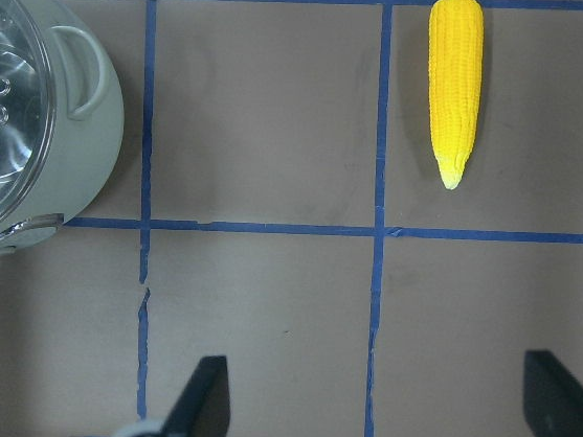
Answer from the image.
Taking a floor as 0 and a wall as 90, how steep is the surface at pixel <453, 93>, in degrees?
12°
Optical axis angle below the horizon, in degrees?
81°
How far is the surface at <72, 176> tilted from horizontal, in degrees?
88°
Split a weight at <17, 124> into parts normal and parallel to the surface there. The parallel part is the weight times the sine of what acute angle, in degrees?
14°
